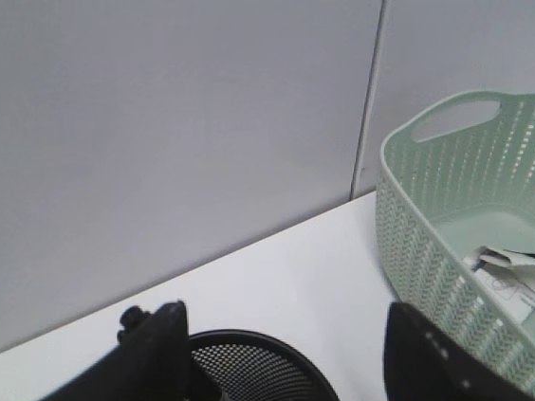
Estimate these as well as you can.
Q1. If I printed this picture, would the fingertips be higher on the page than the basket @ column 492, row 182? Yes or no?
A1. No.

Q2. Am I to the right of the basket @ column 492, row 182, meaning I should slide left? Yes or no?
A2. No.

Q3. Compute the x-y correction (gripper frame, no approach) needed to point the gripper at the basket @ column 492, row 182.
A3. Right 15.1cm, then down 2.5cm.

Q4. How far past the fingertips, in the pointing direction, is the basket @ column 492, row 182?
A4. 22.0cm.

